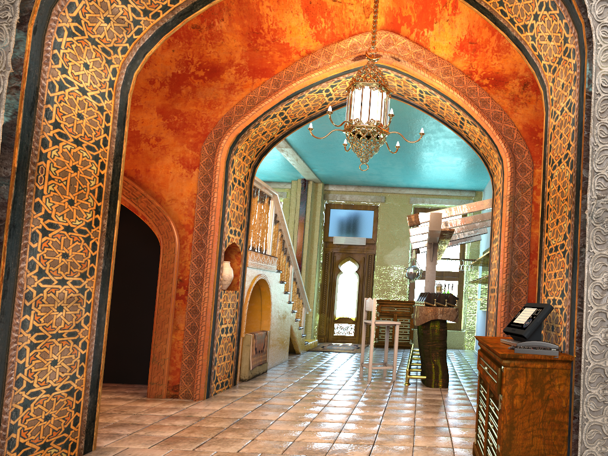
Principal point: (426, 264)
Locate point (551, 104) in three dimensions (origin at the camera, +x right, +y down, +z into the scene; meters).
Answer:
(1.00, -1.30, 4.12)

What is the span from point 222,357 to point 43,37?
14.3ft

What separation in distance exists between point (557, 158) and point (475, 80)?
10.3 ft

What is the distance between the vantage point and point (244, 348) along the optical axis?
763 centimetres

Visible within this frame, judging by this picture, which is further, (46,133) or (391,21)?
(391,21)

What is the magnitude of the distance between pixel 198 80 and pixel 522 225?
15.0 feet

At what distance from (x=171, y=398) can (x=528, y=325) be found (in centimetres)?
480

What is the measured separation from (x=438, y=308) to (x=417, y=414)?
1.98m

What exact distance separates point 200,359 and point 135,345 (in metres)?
1.58

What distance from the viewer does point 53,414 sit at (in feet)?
12.0

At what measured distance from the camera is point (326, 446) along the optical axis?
451 cm

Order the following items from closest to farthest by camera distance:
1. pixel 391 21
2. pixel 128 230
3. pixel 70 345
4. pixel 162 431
pixel 70 345 < pixel 162 431 < pixel 391 21 < pixel 128 230

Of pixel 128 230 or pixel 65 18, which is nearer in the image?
pixel 65 18

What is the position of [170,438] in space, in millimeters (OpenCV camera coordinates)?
(-2284, 1574, 4568)

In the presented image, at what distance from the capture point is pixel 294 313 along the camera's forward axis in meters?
10.5

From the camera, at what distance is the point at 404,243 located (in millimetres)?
14193

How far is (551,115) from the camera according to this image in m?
4.10

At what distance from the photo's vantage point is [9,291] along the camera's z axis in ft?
10.5

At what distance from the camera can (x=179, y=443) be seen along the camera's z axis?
4437mm

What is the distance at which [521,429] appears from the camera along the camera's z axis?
3164 mm

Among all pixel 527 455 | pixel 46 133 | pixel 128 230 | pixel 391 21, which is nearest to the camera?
pixel 527 455

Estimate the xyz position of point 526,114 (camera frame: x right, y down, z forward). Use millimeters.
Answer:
(1263, -1923, 6487)

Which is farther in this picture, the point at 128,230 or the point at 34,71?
the point at 128,230
